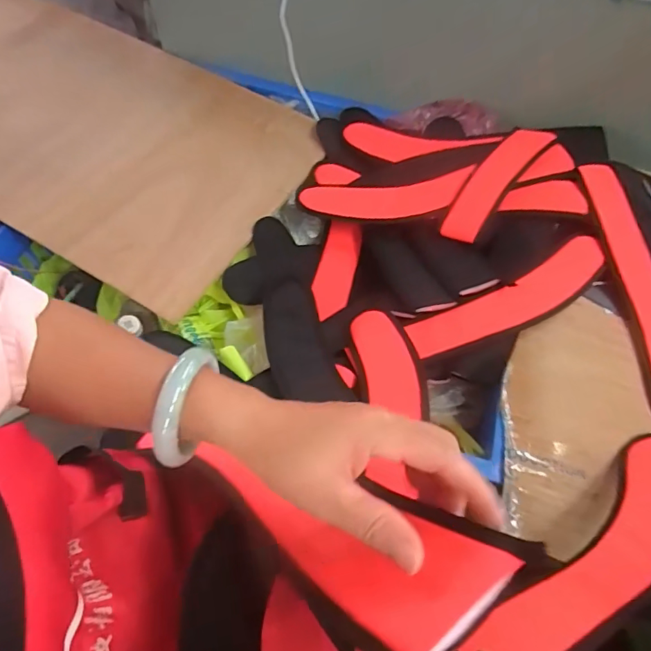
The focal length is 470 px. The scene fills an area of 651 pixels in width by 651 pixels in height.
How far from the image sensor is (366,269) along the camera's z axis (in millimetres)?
792

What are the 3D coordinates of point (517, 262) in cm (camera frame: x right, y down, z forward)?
(28.8, -9.5, 71.3)

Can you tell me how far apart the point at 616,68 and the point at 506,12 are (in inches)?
8.86

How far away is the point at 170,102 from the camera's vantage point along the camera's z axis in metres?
0.87

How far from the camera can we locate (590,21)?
726mm

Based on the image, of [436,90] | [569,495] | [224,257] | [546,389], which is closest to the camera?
[569,495]

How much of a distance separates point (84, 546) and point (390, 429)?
0.901 feet

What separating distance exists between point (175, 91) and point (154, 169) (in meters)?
0.21

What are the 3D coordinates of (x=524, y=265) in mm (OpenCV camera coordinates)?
(297, -89, 709)

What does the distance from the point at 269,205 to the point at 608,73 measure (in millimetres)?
617

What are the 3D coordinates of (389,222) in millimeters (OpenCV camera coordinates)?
(102, -163, 755)

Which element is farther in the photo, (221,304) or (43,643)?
(221,304)

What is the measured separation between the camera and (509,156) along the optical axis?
0.76 metres

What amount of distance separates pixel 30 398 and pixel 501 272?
2.070ft

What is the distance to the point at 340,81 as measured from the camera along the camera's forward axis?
0.95m

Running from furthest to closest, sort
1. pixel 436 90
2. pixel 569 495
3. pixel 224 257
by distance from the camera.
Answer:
pixel 436 90
pixel 224 257
pixel 569 495

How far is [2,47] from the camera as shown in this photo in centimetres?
93.7

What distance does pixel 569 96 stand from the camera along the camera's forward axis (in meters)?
0.87

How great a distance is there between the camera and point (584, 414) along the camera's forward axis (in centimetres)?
59.6

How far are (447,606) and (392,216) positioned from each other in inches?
24.97

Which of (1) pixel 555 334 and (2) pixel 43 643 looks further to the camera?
(1) pixel 555 334

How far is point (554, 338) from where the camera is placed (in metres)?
0.65
